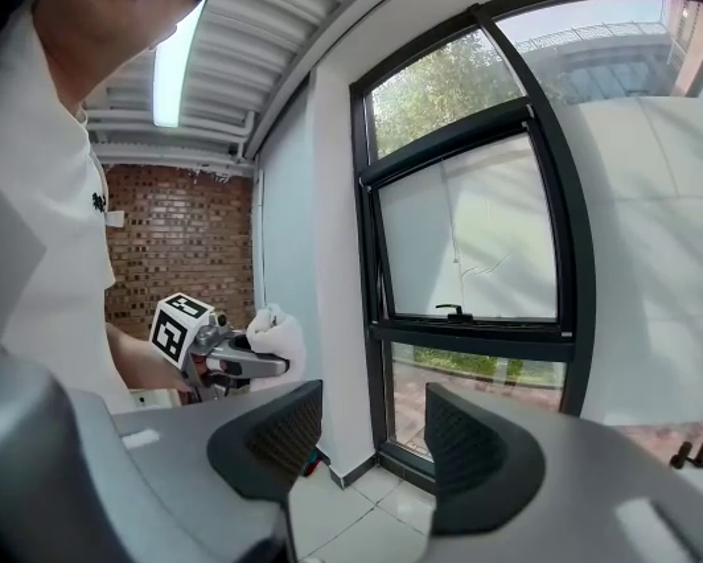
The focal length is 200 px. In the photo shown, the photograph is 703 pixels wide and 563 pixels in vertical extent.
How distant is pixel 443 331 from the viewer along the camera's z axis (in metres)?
0.700

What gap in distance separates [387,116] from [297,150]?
55.9cm

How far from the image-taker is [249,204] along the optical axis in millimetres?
1838

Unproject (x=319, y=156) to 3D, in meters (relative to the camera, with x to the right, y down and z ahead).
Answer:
(-0.169, -0.610, 0.896)

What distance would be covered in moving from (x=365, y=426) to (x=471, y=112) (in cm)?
162.1

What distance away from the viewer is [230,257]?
1.723 m

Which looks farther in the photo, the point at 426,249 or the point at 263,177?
the point at 263,177

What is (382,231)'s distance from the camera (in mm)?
1016

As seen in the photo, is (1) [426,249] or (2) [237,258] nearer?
(1) [426,249]

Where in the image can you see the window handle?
(452, 311)

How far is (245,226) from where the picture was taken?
181.5 centimetres

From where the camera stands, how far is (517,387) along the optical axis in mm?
595

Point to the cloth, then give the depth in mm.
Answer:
[275,337], 234 mm

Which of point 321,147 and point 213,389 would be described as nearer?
point 213,389

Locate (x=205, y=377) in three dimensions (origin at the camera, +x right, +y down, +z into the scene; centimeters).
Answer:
(-20.0, 12.6, 22.7)

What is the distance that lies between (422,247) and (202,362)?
0.877 m

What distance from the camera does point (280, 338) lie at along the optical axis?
0.238 m

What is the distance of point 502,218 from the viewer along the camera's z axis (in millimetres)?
601

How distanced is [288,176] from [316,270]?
706 mm
